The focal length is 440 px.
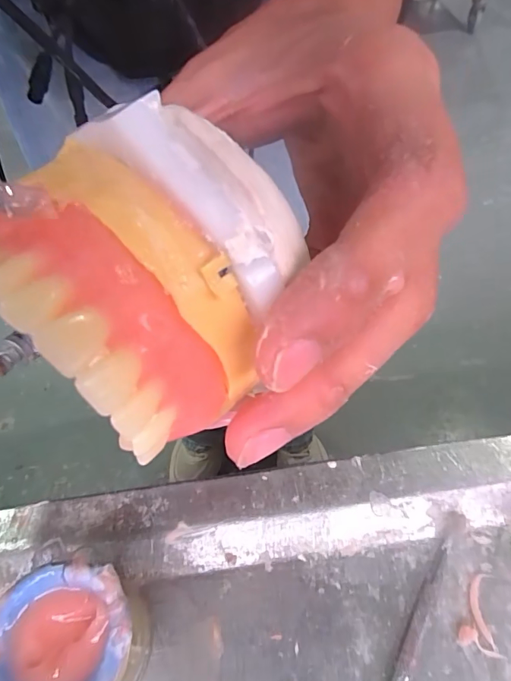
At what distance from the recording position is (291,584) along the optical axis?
16.1cm

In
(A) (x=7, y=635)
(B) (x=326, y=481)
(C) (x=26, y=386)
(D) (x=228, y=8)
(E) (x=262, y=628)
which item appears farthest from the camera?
(C) (x=26, y=386)

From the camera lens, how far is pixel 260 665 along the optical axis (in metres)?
0.146

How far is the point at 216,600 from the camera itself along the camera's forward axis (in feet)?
0.523

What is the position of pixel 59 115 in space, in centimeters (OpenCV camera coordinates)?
(-21.1, -23.8, 50.1)

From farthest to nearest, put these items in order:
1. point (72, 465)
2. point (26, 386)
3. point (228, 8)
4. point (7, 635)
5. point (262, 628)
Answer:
point (26, 386) > point (72, 465) > point (228, 8) > point (262, 628) > point (7, 635)

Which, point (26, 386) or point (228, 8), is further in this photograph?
point (26, 386)

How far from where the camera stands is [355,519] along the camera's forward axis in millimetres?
169

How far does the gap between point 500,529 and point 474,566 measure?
0.019 metres

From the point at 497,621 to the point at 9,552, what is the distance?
18.5 cm

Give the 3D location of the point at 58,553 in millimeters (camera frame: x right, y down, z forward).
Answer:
(-78, 85, 169)

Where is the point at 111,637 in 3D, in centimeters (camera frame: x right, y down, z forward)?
(-4.3, 8.8, 12.5)

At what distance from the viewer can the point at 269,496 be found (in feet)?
0.571

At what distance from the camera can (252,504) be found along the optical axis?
0.568ft

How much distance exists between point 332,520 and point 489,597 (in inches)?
2.41

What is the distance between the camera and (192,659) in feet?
0.488

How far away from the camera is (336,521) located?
16.8 centimetres

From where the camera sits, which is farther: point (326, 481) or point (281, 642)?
point (326, 481)

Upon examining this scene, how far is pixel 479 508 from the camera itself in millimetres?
168

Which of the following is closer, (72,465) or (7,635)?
(7,635)

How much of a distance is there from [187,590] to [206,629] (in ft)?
0.051

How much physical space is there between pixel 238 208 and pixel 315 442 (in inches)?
35.77

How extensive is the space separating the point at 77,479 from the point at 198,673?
943 mm
